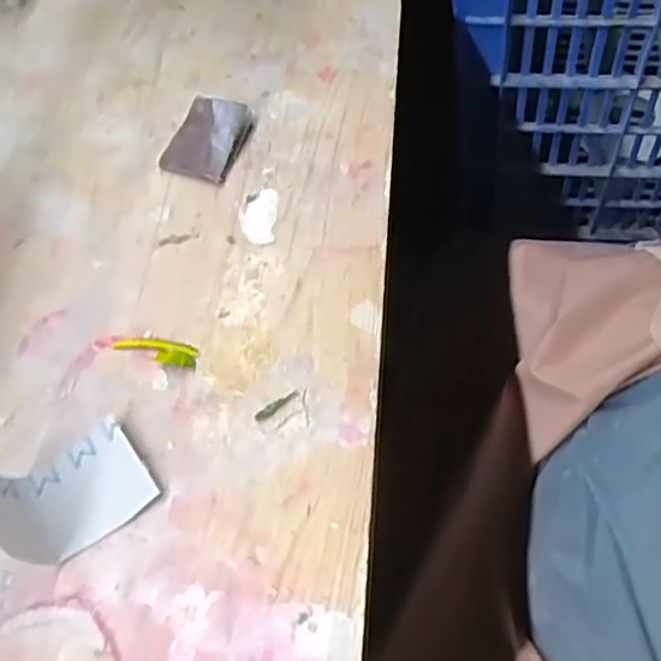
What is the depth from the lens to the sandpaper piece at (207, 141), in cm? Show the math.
Opposite edges: (230, 100), (187, 178)
True span parallel to the image plane ≈ 4.9 cm
Apparent span = √((230 − 187)² + (178 − 100)²) = 89 px
Focal length ≈ 700 px
Depth = focal length × true span / apparent span = 700 × 4.9 / 89 = 38.5 cm
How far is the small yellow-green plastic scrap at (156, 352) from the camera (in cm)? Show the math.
Opposite edges: (110, 343), (198, 358)
True span parallel to the image plane ≈ 4.2 cm
Apparent span = √((198 − 110)² + (358 − 343)²) = 89 px
Depth = focal length × true span / apparent span = 700 × 4.2 / 89 = 33.0 cm
